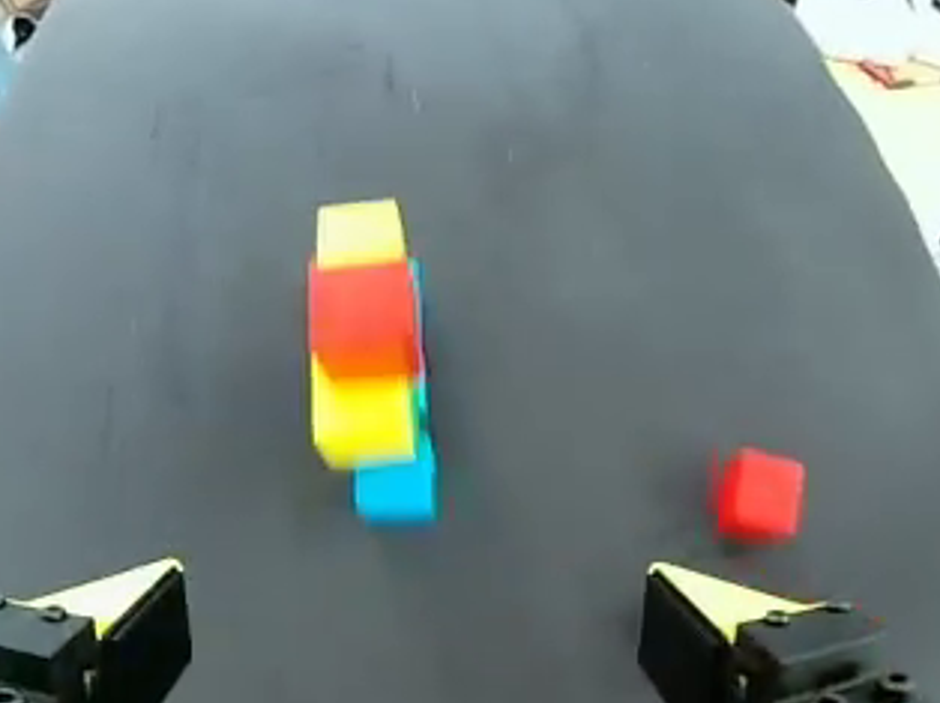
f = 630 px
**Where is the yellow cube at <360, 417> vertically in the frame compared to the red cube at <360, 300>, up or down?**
Down

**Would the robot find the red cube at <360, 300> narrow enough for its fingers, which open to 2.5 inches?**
Yes

